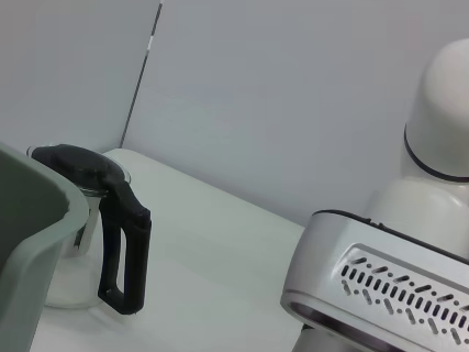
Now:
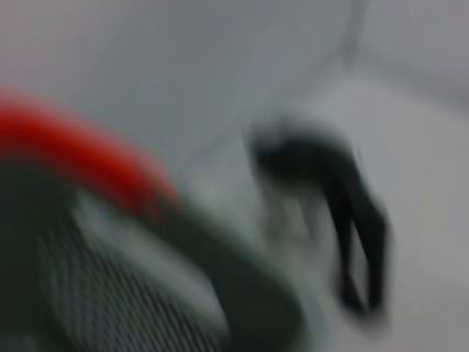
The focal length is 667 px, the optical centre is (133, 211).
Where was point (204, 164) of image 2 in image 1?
out of view
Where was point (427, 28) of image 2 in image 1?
[190, 129]
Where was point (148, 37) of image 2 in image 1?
out of view
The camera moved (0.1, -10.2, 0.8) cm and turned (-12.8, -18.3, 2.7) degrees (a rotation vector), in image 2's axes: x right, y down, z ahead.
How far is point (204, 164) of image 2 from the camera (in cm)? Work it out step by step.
Same point in image 1: out of view, so can't triangulate
Depth ≈ 66.9 cm
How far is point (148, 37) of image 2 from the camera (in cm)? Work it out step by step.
Same point in image 1: out of view, so can't triangulate
Depth ≈ 55.8 cm
